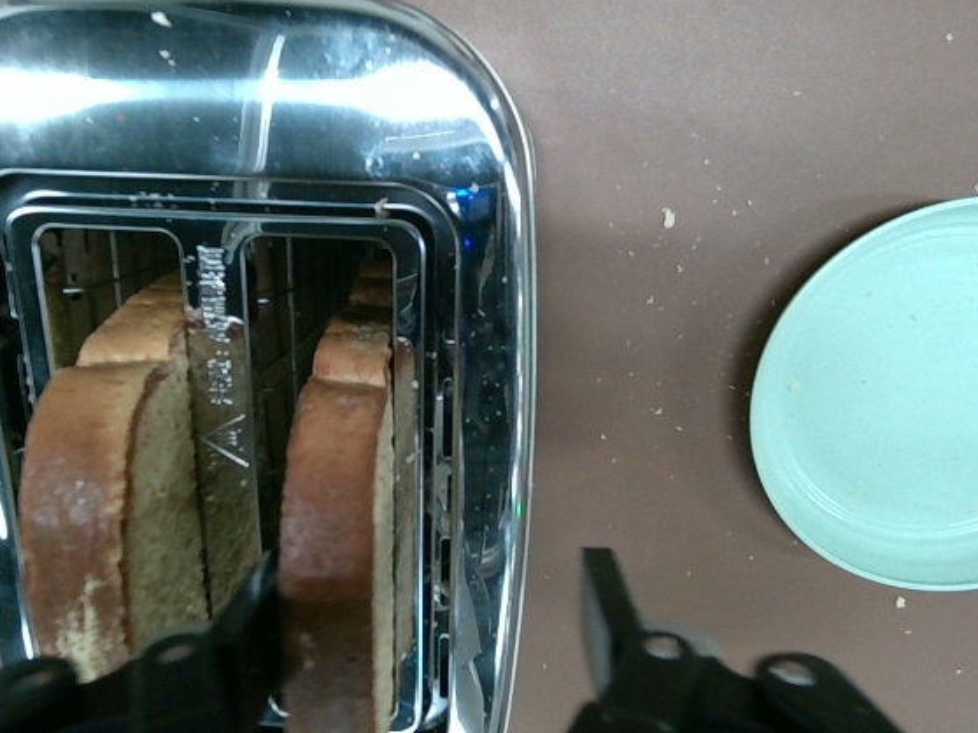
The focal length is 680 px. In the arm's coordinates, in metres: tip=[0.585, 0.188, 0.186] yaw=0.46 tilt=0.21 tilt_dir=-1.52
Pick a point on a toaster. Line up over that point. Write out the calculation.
Toaster: at (232, 85)
Going straight down, the gripper lands at: (446, 546)
Gap right in the image ≈ -0.042 m
Gap up in the image ≈ 0.115 m
Image right, in the arm's axes = (cos(yaw), sin(yaw)) = (cos(0.46), sin(0.46)) = (0.896, 0.444)
Image up, in the arm's axes = (-sin(yaw), cos(yaw)) = (-0.444, 0.896)
Move = gap right · image right + gap up · image up = -0.042 · (0.896, 0.444) + 0.115 · (-0.444, 0.896) = (-0.089, 0.084) m
Goal = tip + move = (0.585, 0.188) + (-0.089, 0.084) = (0.496, 0.272) m
Length of the move = √((-0.089)² + 0.084²) = 0.122 m
Lined up before moving (within 0.02 m)? 0.122 ≥ 0.02, so no
